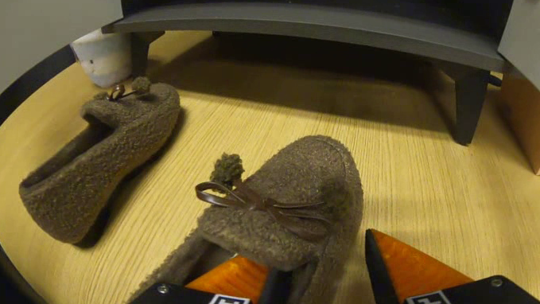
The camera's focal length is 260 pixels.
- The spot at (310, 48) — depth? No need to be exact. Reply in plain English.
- 16 inches from the camera.
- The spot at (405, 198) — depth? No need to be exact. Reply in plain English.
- 8 inches from the camera.
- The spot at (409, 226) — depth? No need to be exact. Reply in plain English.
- 7 inches from the camera.
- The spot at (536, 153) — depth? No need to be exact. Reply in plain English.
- 6 inches from the camera.
